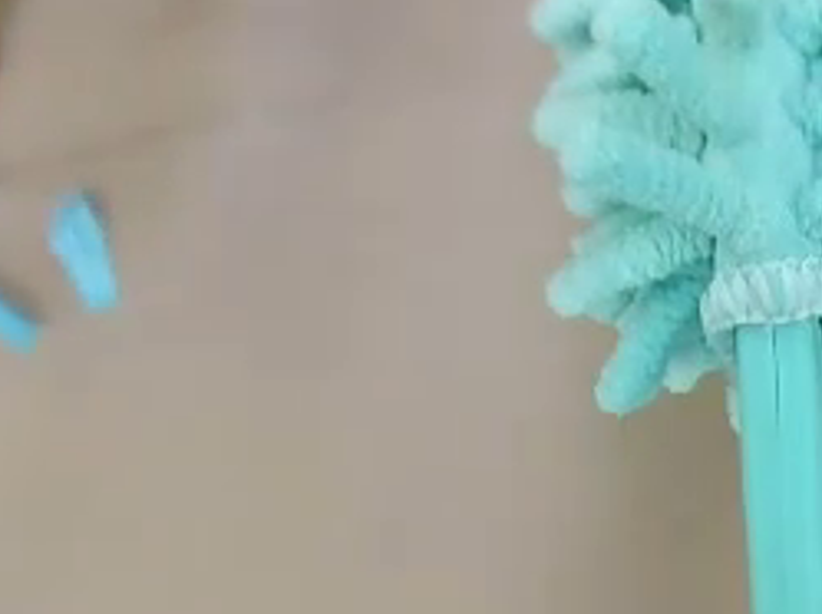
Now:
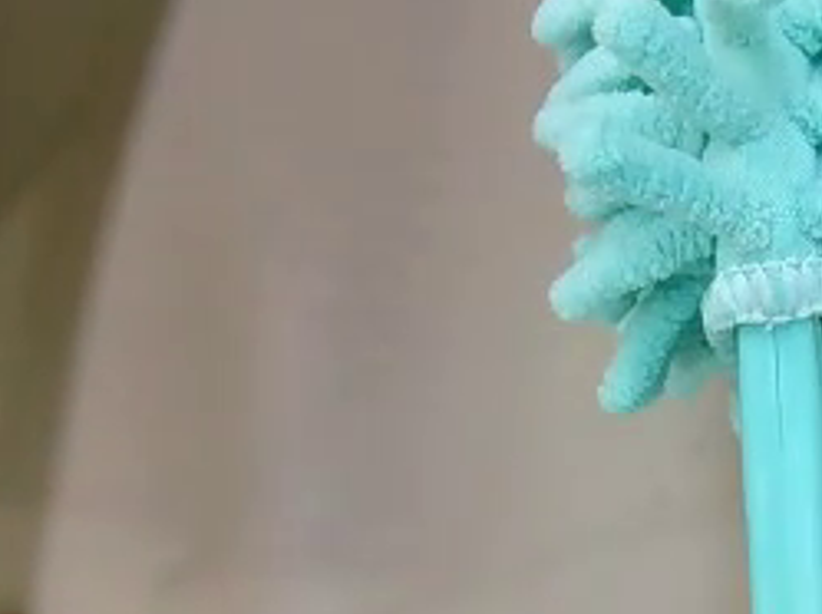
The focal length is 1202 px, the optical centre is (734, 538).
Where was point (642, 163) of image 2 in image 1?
moved
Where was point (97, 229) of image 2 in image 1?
out of view
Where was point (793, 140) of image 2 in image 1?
moved
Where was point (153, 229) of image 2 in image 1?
out of view
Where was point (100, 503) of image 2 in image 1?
out of view
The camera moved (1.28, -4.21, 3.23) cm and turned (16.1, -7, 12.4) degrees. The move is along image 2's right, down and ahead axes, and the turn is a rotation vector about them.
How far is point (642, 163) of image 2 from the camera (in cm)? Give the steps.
In image 1: it moved, so can't triangulate
Estimated depth ≈ 12.8 cm
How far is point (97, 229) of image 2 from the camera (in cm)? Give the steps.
In image 1: out of view, so can't triangulate
Estimated depth ≈ 42.5 cm
